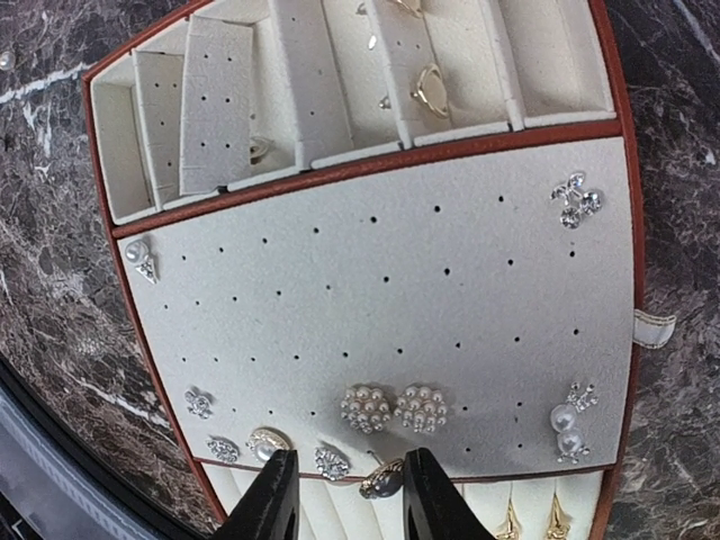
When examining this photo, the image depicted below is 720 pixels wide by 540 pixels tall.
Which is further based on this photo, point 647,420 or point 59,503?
point 59,503

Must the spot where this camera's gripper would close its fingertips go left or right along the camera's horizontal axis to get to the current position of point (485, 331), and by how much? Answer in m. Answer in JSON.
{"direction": "right", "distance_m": 0.031}

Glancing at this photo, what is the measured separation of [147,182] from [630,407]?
0.529 feet

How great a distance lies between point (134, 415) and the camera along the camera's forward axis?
0.572 feet

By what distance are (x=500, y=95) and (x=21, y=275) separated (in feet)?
0.87

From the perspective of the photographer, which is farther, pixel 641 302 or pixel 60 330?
pixel 60 330

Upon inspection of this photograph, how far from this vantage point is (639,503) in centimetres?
10.7

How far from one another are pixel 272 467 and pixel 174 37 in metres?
0.12

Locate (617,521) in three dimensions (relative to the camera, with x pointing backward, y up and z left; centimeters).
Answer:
(-11.2, -10.6, -11.3)

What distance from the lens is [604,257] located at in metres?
0.07

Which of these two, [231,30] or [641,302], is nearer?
[641,302]

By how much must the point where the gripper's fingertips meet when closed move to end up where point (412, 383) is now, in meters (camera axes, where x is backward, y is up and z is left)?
(-0.001, 0.023, -0.016)

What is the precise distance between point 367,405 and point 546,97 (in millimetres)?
93

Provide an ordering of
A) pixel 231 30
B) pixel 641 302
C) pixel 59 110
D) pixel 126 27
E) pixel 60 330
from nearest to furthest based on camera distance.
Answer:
pixel 641 302
pixel 231 30
pixel 126 27
pixel 59 110
pixel 60 330

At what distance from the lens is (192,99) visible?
9.3cm

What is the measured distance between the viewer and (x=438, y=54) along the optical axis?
8.9 cm

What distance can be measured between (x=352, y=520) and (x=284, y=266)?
0.306ft

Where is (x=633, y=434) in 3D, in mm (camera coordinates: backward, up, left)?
(-102, -58, -100)

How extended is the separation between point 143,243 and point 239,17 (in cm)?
7.4

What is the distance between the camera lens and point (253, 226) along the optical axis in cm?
9.6

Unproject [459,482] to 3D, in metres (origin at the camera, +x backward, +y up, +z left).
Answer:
(-0.100, -0.062, -0.033)

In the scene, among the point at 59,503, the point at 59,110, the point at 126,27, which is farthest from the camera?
the point at 59,503

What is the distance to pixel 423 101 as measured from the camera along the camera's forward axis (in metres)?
0.08

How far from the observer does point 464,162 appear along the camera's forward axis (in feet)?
0.26

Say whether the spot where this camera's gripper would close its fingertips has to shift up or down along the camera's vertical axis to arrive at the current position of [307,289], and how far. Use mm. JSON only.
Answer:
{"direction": "up", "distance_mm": 47}

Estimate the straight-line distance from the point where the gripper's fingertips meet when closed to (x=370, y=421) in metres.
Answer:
0.01

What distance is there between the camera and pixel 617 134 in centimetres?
6.6
